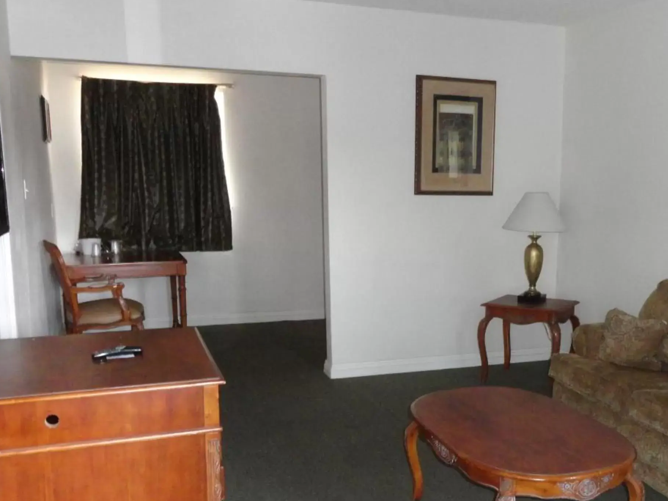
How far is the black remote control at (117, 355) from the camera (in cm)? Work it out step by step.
Opposite edges: (91, 357), (142, 349)
True size across the view ≈ 17.8 cm
Size in pixels = √((142 - 91)² + (357 - 349)²) = 52 px
Focal length ≈ 720 px
Distance from the camera = focal length · true size / size in pixels = 720 · 17.8 / 52 = 246.5 cm
